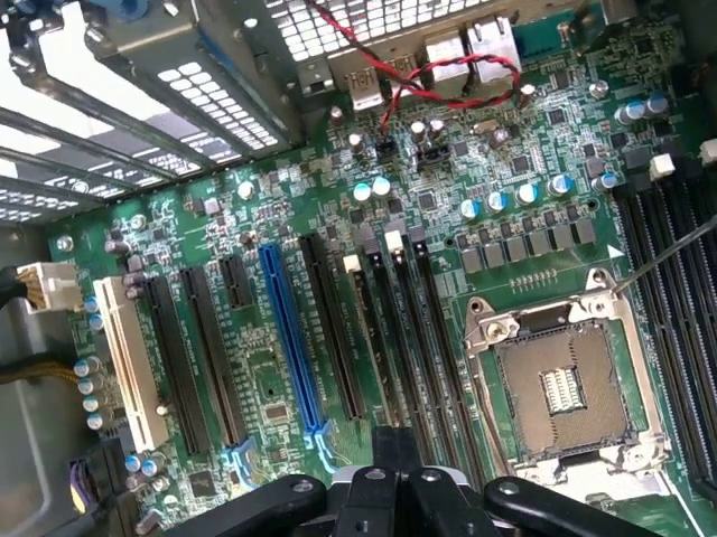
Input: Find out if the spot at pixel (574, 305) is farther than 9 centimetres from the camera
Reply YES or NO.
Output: YES
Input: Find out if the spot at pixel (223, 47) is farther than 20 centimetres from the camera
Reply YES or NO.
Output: NO
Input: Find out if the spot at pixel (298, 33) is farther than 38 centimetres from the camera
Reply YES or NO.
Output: NO
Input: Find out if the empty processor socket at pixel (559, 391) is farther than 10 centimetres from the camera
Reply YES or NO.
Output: YES
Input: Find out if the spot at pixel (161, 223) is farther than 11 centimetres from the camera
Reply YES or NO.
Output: YES
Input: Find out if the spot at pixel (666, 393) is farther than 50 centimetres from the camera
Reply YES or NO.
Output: NO
